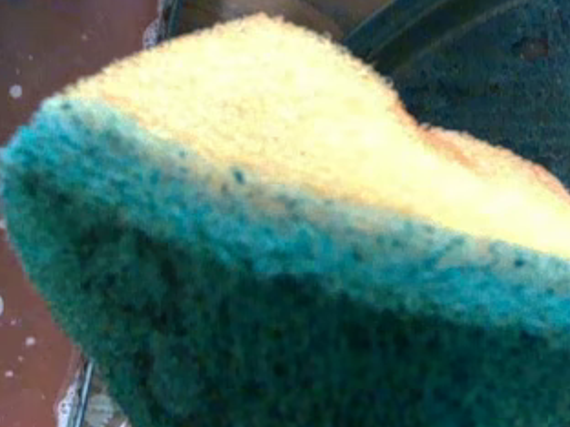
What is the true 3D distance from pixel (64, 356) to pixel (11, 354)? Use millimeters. They're about 14 millimeters apart.
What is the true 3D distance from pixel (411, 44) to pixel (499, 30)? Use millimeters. They're about 30 millimeters apart.
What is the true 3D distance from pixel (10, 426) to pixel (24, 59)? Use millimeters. They're about 103 millimeters apart.
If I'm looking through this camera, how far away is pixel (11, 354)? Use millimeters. Maybe 170 millimeters.
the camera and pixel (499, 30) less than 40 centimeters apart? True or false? true
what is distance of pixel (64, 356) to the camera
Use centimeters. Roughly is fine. Approximately 17 centimeters.
